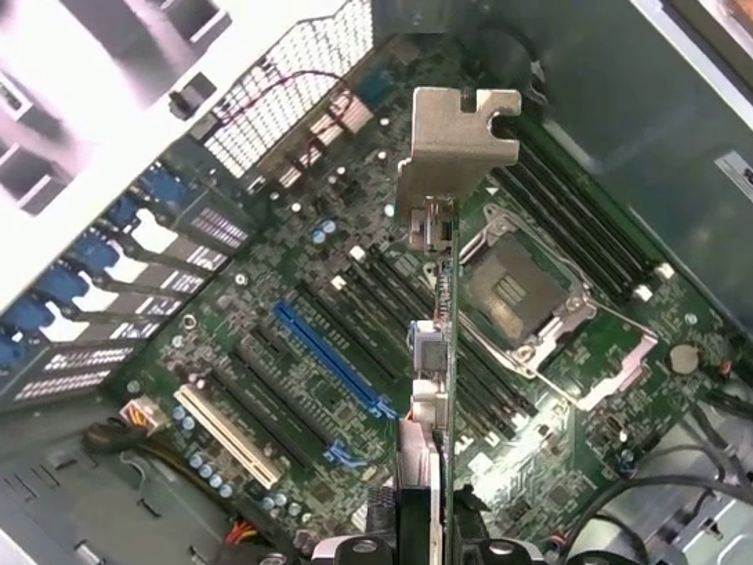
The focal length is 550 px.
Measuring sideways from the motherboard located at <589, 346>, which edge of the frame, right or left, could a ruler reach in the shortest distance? right
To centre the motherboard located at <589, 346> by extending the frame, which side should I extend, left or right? right
